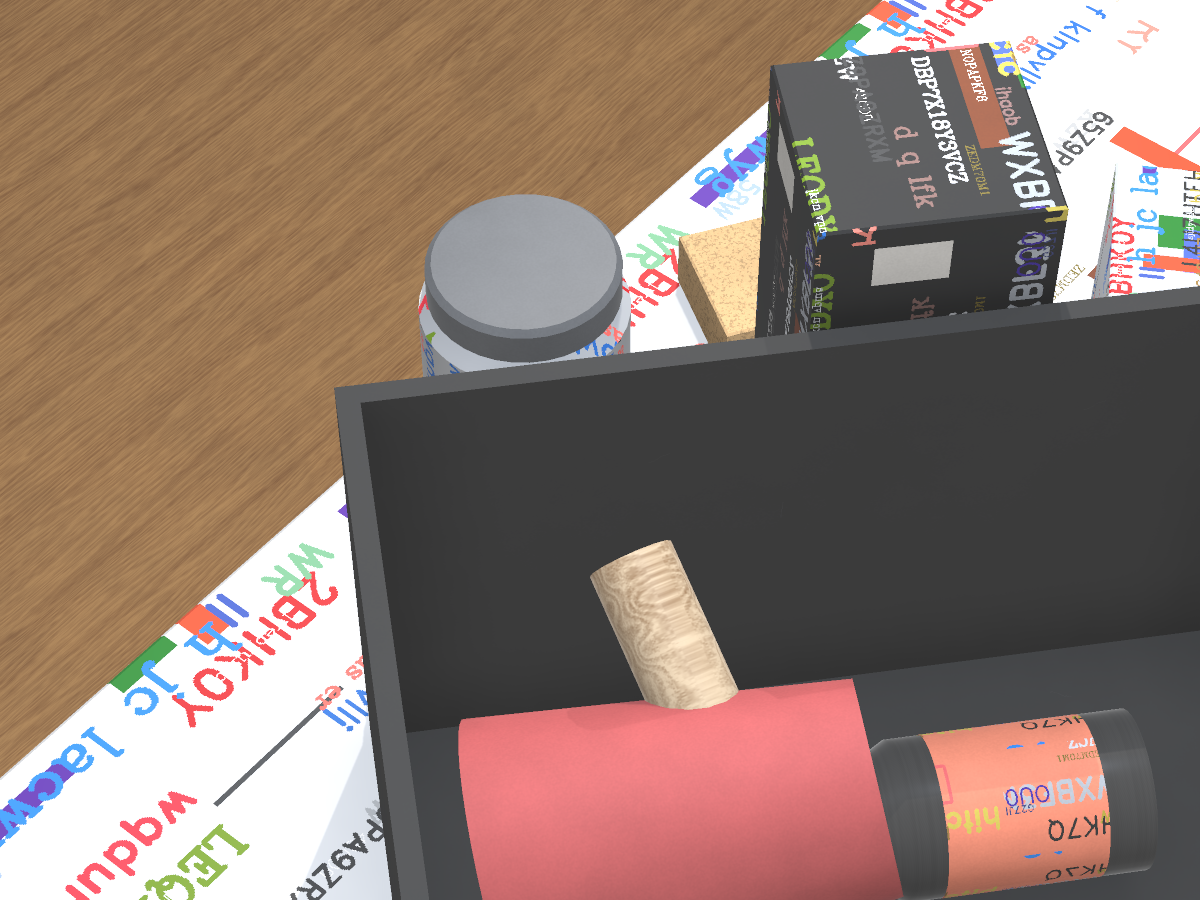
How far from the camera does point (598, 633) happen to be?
3.121 feet

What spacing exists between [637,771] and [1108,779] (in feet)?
0.592

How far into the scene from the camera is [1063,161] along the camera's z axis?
3.784 ft

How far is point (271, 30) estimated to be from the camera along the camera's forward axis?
2.539m

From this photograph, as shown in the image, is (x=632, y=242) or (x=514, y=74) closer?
(x=632, y=242)

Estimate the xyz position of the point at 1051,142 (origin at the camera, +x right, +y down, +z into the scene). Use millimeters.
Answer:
(176, -120, 1160)

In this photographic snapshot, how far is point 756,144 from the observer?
3.804ft

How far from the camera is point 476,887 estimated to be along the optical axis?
0.939 m

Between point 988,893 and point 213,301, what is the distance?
4.874 feet

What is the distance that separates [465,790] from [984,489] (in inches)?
8.46

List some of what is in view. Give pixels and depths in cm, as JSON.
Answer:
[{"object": "cup", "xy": [680, 801], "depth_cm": 79.6}]

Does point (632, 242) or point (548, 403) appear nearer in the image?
point (548, 403)

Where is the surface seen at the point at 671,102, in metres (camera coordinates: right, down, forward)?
(0.060, -0.290, 2.482)

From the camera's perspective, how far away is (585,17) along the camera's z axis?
8.364ft

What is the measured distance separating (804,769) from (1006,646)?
0.694 ft

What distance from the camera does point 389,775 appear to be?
0.767 meters

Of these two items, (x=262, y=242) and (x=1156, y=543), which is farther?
(x=262, y=242)

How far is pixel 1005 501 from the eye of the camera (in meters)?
0.931
